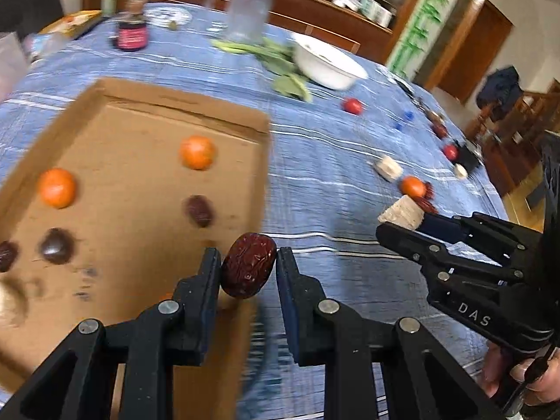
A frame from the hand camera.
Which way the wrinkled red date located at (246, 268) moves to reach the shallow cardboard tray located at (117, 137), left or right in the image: left.
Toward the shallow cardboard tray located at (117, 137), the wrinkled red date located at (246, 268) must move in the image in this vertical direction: up.
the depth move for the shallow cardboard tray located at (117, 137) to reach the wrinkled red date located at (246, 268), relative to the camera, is closer
